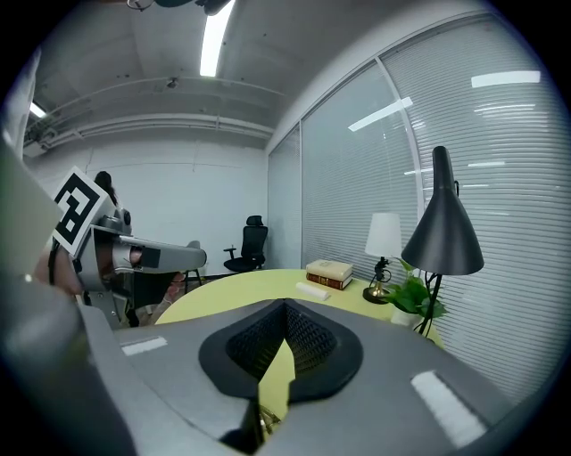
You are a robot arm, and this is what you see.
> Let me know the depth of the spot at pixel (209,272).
85.7 in
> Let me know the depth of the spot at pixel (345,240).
38.9 in
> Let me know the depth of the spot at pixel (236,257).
93.2 in
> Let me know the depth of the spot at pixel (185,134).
75.1 in
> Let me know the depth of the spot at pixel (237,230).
94.1 in
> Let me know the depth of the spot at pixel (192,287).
72.9 in
